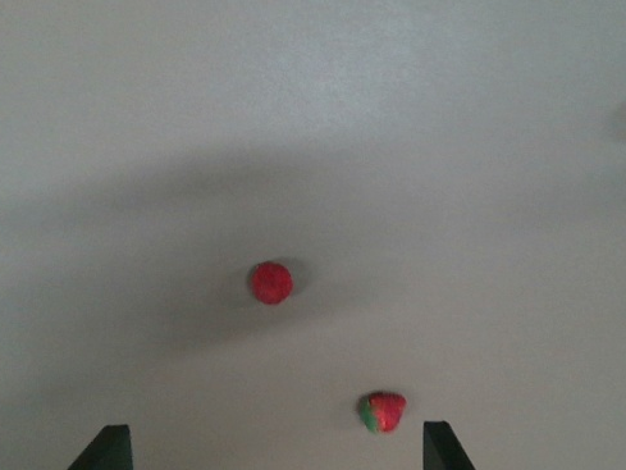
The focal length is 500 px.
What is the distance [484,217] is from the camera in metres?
0.396

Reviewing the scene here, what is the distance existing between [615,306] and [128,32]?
44.4 cm

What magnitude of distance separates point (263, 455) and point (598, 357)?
307 mm

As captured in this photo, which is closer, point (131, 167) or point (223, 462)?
point (131, 167)

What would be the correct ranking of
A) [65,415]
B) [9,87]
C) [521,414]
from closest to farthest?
[9,87] < [65,415] < [521,414]

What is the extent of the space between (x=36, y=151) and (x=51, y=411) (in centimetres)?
21.4

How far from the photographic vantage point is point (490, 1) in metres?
0.360

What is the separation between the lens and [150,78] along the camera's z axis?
35.7 cm

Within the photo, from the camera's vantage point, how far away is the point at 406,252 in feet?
1.305

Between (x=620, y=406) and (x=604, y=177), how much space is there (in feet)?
0.696

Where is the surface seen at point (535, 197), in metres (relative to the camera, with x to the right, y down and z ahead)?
(0.178, -0.029, 0.395)

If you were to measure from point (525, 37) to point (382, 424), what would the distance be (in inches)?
12.64

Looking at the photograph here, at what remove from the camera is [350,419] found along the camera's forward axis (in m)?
0.428

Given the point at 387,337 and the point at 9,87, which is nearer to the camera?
the point at 9,87

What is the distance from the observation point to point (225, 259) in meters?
0.390

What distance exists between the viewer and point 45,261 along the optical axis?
381 millimetres

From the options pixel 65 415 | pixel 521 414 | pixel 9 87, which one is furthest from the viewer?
pixel 521 414

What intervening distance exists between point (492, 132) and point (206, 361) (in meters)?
0.292

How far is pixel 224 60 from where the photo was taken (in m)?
0.357

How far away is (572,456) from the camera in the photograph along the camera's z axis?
0.450 metres

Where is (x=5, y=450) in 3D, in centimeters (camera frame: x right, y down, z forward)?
(-26.1, 18.3, 41.1)

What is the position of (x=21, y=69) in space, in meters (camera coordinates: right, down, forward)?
(-0.206, -0.117, 0.350)

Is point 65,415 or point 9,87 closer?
point 9,87
